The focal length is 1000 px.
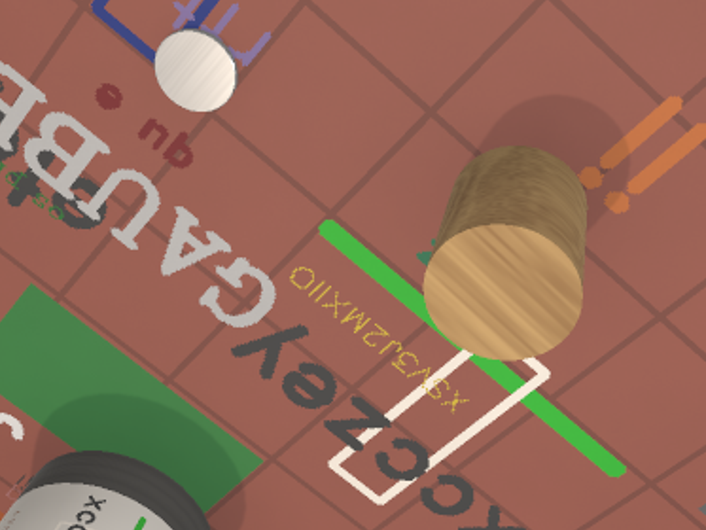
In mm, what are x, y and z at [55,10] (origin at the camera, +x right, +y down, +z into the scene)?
(-72, -62, 247)

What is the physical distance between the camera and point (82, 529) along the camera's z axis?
0.292m

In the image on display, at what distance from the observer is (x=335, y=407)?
290 millimetres

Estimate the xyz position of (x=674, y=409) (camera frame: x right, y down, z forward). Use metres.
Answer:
(0.086, 0.039, 0.264)

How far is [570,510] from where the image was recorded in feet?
0.950

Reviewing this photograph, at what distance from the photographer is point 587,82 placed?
225 mm

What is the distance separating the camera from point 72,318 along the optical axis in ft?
0.968

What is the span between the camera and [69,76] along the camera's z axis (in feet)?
0.838

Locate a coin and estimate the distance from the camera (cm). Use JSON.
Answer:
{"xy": [195, 70], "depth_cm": 24.4}

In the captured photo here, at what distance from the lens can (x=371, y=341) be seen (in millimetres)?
275

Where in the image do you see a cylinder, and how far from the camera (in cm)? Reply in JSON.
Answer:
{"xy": [510, 256], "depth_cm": 20.6}

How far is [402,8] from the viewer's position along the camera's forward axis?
0.227 metres
